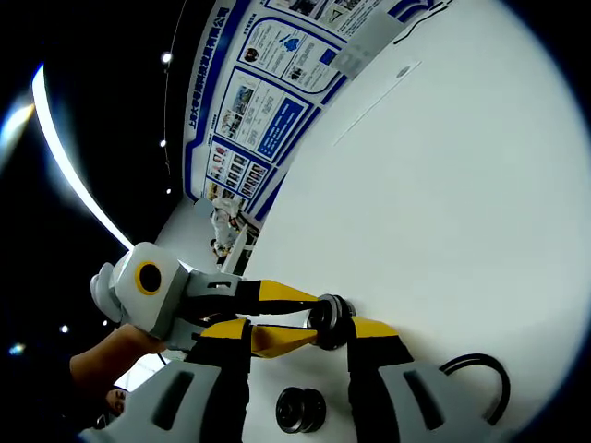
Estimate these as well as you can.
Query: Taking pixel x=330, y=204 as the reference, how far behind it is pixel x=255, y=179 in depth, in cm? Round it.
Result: 290 cm
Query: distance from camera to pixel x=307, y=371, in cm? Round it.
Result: 14 cm
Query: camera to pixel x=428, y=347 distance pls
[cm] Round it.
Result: 7 cm
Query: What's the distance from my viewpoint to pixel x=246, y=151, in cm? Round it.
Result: 271 cm
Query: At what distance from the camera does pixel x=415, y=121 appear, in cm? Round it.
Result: 17 cm
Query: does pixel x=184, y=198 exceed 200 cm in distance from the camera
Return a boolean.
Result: True
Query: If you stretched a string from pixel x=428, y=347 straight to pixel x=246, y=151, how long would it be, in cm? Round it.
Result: 303 cm
